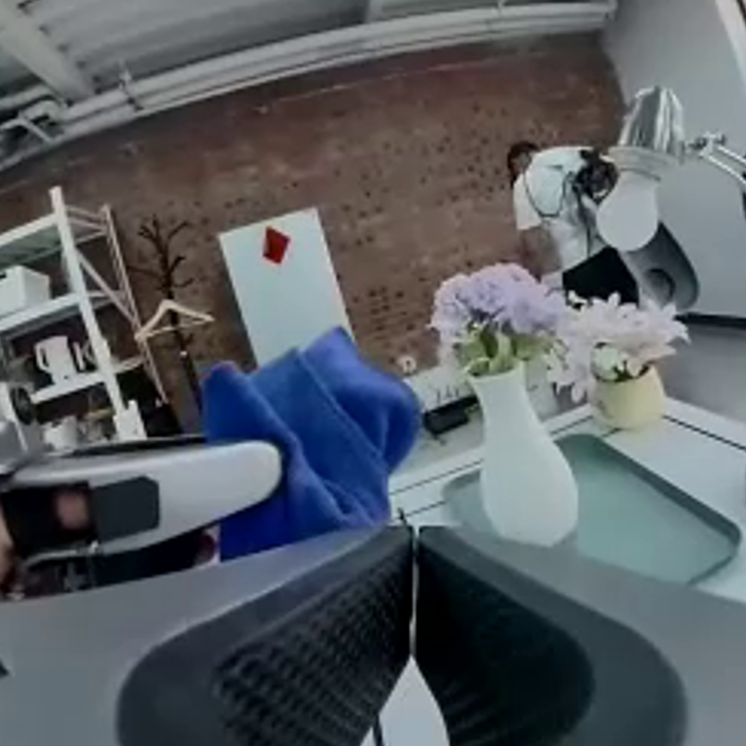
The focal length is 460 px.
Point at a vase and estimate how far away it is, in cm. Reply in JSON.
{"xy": [530, 490], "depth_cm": 45.1}
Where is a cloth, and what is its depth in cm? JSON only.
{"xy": [340, 420], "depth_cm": 20.5}
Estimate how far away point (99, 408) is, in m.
2.214
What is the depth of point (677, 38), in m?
2.756
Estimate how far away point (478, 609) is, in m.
0.083
